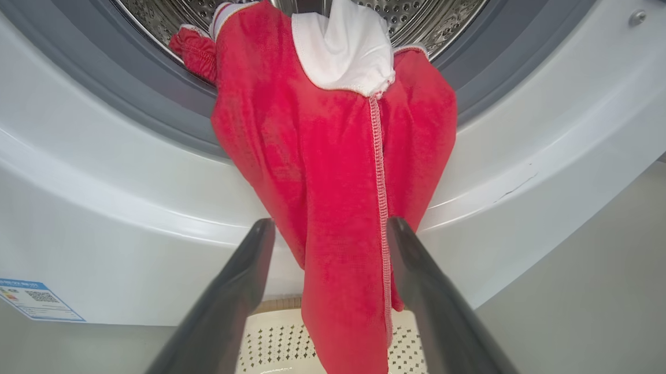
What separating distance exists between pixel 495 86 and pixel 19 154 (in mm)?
333

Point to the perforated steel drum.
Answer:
(422, 2)

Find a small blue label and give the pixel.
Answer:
(29, 298)

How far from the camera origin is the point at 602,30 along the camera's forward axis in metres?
0.168

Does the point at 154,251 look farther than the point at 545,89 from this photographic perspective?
Yes

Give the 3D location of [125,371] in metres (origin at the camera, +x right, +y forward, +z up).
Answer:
(-0.278, 0.350, -0.248)

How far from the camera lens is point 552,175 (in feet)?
0.738

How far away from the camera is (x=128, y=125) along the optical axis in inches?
7.78

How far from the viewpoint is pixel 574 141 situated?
20.9cm

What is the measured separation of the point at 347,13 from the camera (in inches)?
8.52

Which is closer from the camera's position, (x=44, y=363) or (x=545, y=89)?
(x=545, y=89)

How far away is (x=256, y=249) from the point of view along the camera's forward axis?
8.8cm

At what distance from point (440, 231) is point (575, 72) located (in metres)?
0.156

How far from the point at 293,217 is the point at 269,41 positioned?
0.449ft

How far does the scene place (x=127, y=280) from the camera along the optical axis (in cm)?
30.4

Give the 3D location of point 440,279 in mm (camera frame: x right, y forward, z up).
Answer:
(29, 75, -25)

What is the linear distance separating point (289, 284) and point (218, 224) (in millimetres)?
108

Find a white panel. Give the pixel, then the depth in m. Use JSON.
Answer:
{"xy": [137, 243], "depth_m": 0.259}

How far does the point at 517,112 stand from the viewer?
20.5cm
